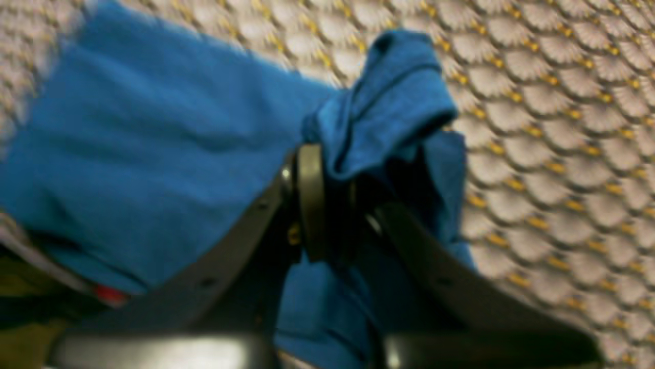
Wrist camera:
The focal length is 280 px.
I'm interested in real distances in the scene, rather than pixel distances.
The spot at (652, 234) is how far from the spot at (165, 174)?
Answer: about 323 mm
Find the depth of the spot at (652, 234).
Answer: about 178 mm
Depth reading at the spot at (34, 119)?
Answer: about 199 mm
